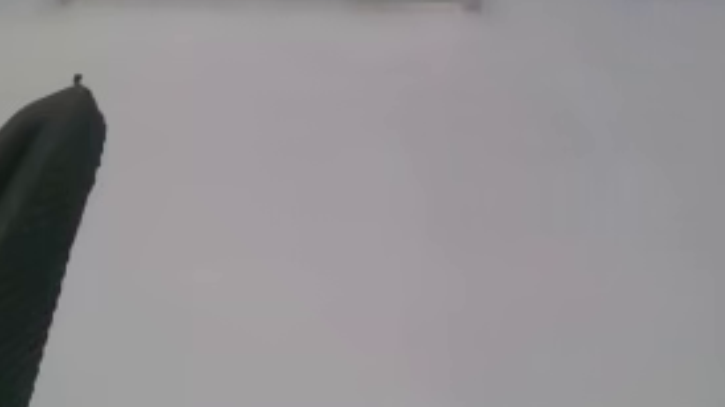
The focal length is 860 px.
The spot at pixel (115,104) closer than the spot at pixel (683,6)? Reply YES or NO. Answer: YES.
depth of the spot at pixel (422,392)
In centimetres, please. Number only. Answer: 29.4
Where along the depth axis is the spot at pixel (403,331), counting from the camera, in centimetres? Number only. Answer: 31.3
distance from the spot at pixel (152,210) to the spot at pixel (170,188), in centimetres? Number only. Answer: 1.4
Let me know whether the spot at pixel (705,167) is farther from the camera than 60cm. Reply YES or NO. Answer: NO.
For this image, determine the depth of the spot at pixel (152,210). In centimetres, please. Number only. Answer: 35.5
